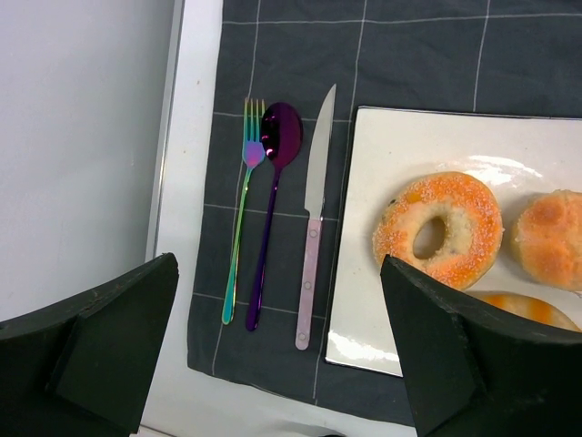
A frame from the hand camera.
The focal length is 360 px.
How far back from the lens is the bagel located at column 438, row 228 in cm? 26.5
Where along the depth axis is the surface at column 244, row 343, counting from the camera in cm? 33.7
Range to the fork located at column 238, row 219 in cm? 33.8
